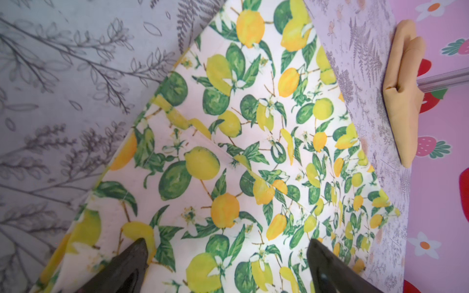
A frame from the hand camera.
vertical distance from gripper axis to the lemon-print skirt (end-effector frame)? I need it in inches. up: 0.6
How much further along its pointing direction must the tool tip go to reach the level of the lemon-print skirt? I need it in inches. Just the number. 1.8
